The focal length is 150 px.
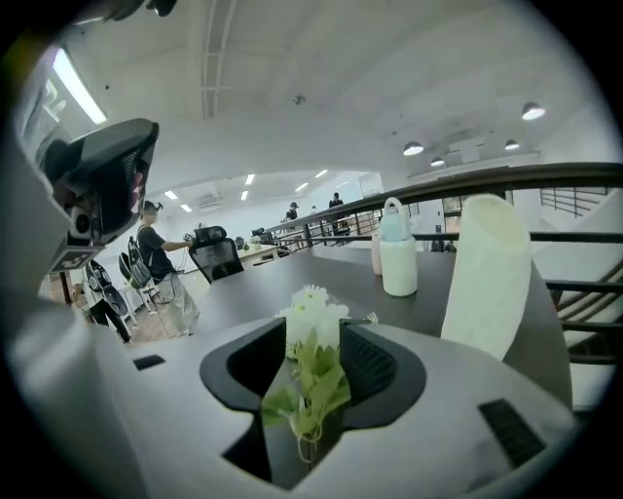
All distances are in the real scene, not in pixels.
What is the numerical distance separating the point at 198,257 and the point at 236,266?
1.259 ft

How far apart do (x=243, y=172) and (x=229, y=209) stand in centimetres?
493.1

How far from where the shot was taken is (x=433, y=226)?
20.281ft

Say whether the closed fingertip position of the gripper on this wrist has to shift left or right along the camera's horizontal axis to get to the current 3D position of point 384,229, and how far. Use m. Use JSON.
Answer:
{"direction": "right", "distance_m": 0.172}

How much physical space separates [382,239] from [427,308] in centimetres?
18.3

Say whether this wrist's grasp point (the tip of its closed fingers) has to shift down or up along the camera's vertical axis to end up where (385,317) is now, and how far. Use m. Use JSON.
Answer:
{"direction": "down", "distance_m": 0.092}

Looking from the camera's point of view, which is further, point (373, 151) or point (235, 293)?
point (373, 151)

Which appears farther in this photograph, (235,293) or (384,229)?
(235,293)

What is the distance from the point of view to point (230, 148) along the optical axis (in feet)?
7.68

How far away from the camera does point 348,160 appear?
3734mm

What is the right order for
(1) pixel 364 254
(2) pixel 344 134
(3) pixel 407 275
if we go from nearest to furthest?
(3) pixel 407 275
(1) pixel 364 254
(2) pixel 344 134

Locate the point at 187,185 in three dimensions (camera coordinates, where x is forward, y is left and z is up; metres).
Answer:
(2.175, 2.372, 1.150)

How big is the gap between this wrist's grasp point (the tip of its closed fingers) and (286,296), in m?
0.39

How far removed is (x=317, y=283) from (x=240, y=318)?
278 mm

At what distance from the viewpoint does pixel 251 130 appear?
2422 millimetres

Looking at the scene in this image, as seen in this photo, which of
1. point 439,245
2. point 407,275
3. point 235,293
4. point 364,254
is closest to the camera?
point 407,275

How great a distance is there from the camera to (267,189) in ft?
21.82

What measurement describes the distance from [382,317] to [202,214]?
821.2 cm

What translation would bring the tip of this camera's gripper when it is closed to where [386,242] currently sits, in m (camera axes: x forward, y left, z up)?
(0.212, -0.177, 0.063)

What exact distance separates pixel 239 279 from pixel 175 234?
7.99 metres

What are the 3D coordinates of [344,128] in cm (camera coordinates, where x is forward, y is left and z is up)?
(340.3, -86.6, 327.9)

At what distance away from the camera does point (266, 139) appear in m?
2.63

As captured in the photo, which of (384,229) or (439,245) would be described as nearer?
(384,229)

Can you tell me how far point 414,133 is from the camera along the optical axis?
3685mm

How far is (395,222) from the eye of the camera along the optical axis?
0.29 m

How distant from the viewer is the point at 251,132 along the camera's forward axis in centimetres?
243.8

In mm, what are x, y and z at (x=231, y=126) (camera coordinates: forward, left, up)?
(2204, 1607, 2368)
